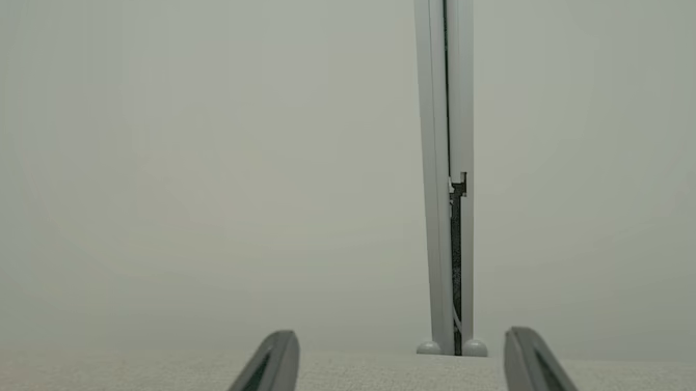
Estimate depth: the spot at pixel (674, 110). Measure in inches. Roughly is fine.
24 in.
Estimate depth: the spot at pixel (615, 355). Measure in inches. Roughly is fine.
28 in.
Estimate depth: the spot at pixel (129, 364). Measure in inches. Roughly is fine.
21 in.
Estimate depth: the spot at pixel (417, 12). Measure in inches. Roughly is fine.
26 in.
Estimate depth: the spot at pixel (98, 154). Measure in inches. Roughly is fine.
32 in.
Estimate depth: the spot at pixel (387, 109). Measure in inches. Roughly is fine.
28 in.
